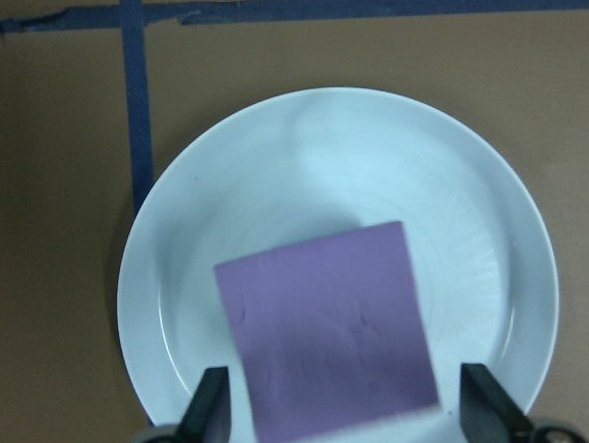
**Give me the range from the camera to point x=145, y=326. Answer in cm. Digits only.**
22.7

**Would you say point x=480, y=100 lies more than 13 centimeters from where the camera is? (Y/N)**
Y

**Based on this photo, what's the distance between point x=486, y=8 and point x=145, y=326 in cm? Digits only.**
22.0

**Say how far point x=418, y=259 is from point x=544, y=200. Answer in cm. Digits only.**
6.8

